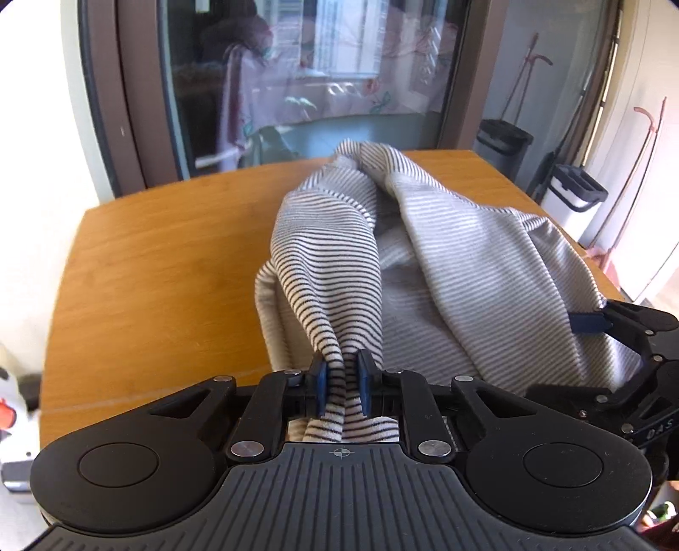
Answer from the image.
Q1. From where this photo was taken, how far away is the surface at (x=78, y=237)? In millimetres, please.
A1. 261 millimetres.

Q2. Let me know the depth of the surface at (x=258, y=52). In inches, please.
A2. 18.9 inches.

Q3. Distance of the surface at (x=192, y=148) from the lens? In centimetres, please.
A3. 55.9 centimetres.

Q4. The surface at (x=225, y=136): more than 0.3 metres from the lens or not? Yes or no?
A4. Yes.

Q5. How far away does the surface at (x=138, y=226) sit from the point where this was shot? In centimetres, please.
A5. 27.9 centimetres.

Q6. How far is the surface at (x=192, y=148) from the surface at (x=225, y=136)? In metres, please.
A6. 0.075 metres.

